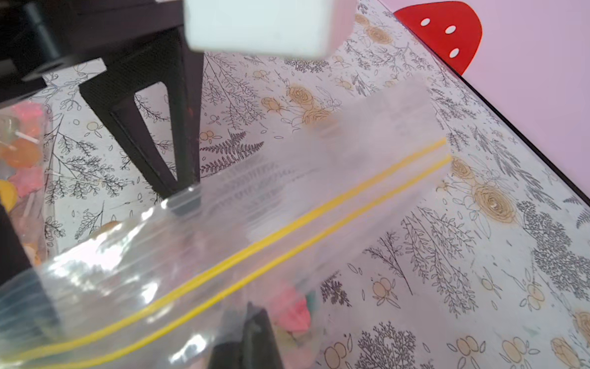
The surface at (52, 175) lies at roughly 221 millimetres from the camera.
The surface at (463, 26) is at a depth of 500 millimetres.
Along the camera's viewing axis, the surface at (338, 348) is 229 millimetres out.
In this photo, of the surface at (442, 108) and the surface at (529, 208), the one closer to the camera is the surface at (529, 208).
From the lens, the surface at (589, 248) is about 361 millimetres away.
The camera sees the surface at (559, 319) at a depth of 302 millimetres.
